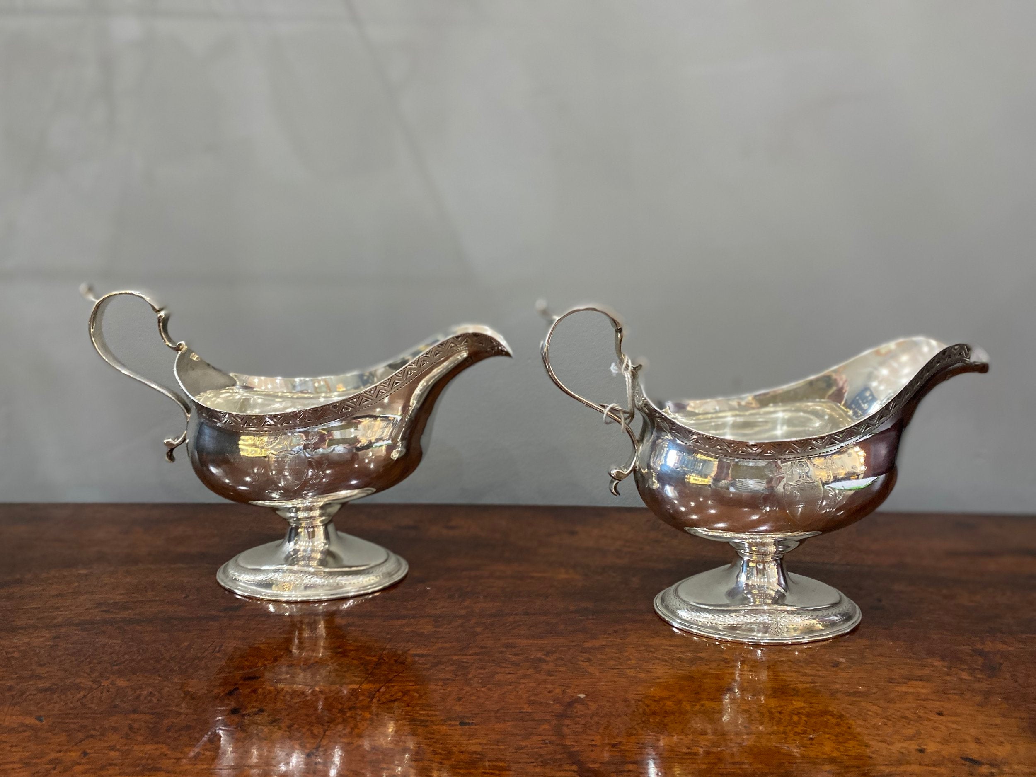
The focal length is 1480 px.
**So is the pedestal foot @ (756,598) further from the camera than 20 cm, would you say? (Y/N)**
Y

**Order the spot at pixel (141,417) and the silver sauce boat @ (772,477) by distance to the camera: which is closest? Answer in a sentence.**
That's the silver sauce boat @ (772,477).

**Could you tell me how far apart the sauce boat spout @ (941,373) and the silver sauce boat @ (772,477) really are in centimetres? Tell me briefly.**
About 7.8 cm, straight-line.

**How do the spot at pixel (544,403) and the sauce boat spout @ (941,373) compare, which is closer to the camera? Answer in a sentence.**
The sauce boat spout @ (941,373) is closest.

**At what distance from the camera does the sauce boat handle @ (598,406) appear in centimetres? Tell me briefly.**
Looks like 60.5 cm.

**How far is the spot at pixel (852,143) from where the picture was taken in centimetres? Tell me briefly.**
76.0 cm or so.

